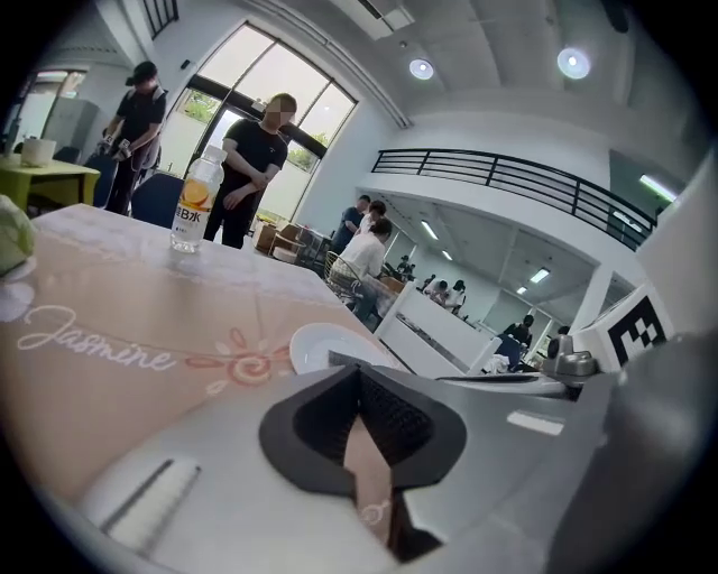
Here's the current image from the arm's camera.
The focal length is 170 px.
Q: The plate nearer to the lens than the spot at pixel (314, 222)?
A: Yep.
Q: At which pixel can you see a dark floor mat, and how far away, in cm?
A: No dark floor mat visible.
